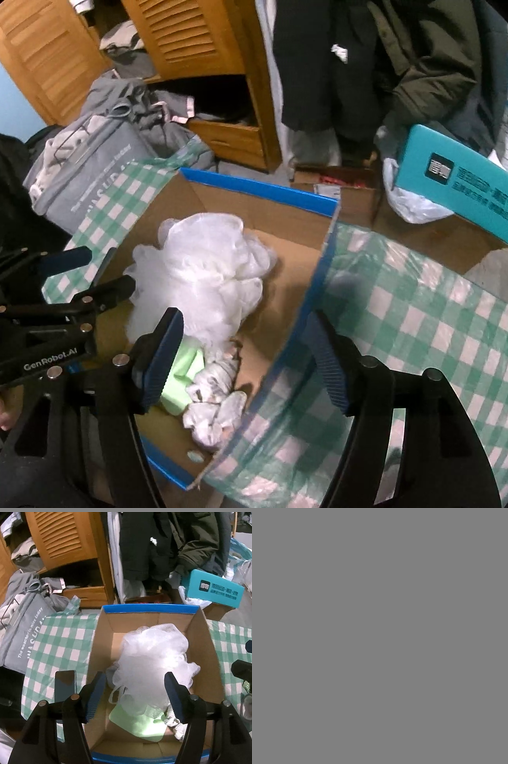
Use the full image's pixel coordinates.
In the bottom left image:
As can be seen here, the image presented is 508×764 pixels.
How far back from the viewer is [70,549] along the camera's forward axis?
451 mm

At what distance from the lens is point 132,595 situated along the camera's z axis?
2.405ft

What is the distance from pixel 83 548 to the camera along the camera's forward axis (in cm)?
45.3

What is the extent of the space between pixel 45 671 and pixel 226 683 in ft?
1.82

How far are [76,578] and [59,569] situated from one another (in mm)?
173

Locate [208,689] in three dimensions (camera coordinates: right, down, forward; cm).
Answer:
(15.8, 9.9, 17.1)

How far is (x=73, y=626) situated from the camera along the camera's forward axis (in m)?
0.38

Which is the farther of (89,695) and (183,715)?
(89,695)

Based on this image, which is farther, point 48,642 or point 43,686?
point 48,642

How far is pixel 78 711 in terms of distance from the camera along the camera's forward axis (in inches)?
2.51

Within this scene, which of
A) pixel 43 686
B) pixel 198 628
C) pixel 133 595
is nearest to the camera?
pixel 198 628

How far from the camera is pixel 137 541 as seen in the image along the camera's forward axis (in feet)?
1.17

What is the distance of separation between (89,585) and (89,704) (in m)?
0.89

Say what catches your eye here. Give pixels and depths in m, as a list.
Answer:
- single cardboard box [210, 651]: 0.184 m

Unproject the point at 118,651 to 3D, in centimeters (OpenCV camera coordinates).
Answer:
(-2.0, 3.6, 31.5)

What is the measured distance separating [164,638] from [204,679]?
0.432ft

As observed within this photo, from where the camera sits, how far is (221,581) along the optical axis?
0.36 m

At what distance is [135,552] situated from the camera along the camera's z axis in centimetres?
39.3
